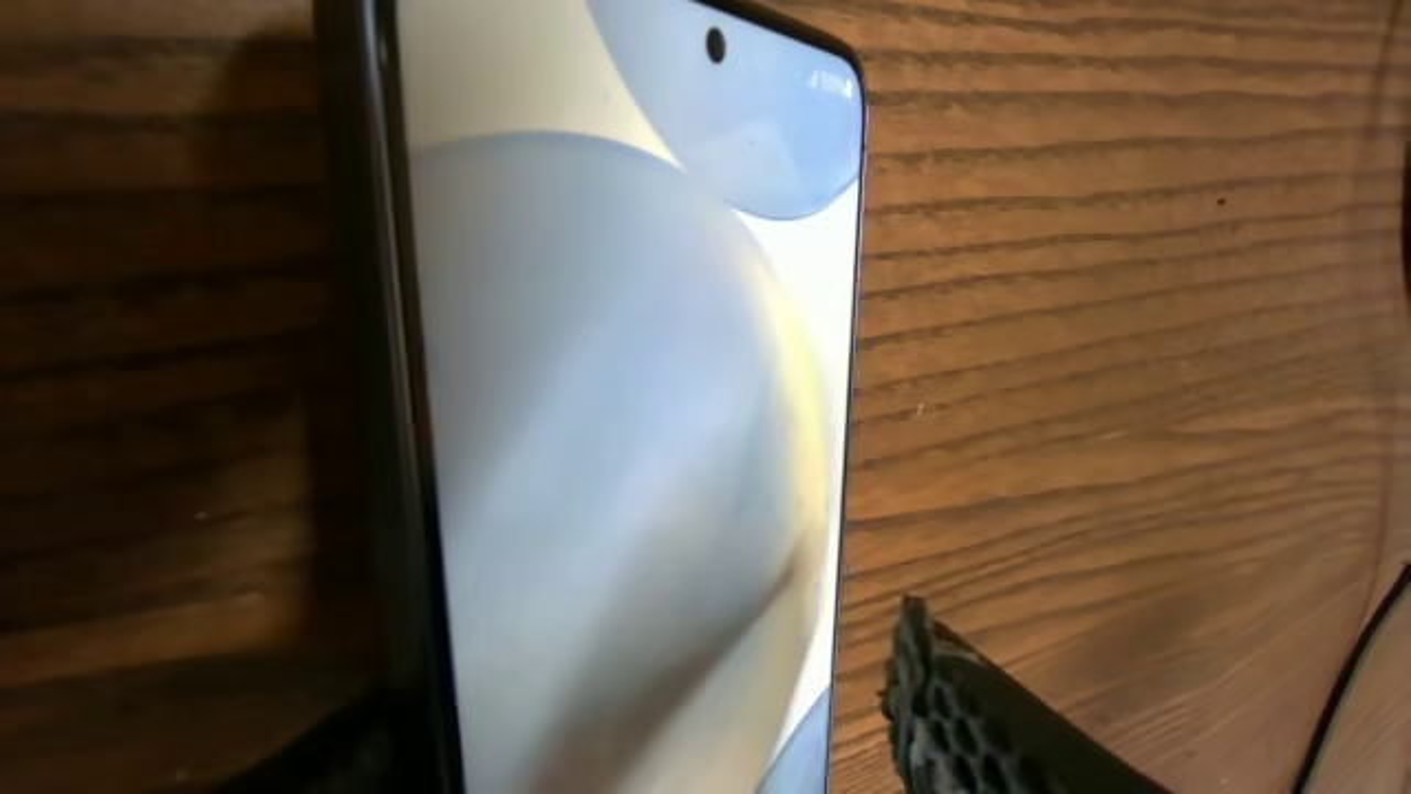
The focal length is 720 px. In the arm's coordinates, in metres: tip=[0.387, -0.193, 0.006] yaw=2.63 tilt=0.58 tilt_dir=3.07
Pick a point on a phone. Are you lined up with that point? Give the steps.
Phone: pixel (618, 442)
Spot straight below the gripper: (694, 647)
Error right in the picture ≈ -0.011 m
Error up in the picture ≈ 0.030 m
Picture right, in the arm's axes = (cos(yaw), sin(yaw)) = (cos(2.63), sin(2.63)) = (-0.872, 0.490)
Picture up, in the arm's axes = (-sin(yaw), cos(yaw)) = (-0.490, -0.872)
Move = error right × picture right + error up × picture up = -0.011 × (-0.872, 0.490) + 0.030 × (-0.490, -0.872) = (-0.005, -0.032) m
Target = tip + move = (0.387, -0.193) + (-0.005, -0.032) = (0.382, -0.225) m
Distance to move = √((-0.005)² + (-0.032)²) = 0.032 m
Lined up (within 0.02 m)? 0.032 ≥ 0.02, so no
